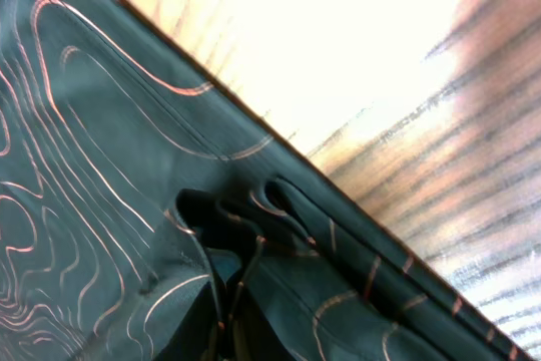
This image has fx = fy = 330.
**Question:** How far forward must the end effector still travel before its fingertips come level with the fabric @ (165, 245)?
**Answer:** 4.3 centimeters

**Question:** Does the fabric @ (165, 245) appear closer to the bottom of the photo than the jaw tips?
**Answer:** no

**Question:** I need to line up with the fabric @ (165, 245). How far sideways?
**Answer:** left by 2.5 centimeters

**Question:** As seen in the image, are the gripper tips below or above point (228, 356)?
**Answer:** above

